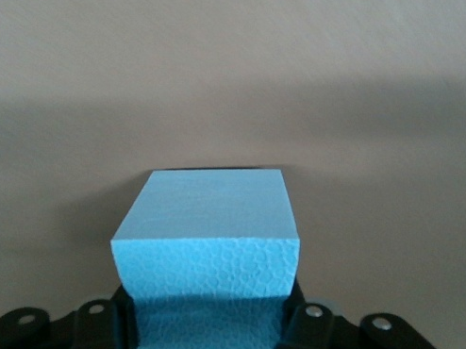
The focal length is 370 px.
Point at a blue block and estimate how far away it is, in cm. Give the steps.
Pixel: (207, 241)
Edge pixels: (118, 273), (295, 271)
Span in the image = √((295 - 118)² + (273 - 271)²) = 177 px
True span ≈ 6.0 cm
Depth = focal length × true span / span in the image = 370 × 6.0 / 177 = 12.5 cm
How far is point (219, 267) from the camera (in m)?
0.124
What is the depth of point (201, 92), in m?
0.160
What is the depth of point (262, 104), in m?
0.162
